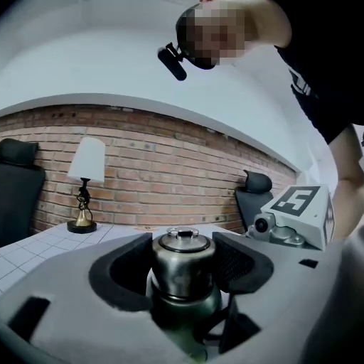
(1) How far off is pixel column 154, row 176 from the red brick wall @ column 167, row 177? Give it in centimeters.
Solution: 8.3
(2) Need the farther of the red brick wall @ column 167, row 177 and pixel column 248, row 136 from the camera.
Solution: pixel column 248, row 136
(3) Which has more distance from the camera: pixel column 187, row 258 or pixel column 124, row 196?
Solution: pixel column 124, row 196
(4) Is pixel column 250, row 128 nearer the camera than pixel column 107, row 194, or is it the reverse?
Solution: pixel column 107, row 194
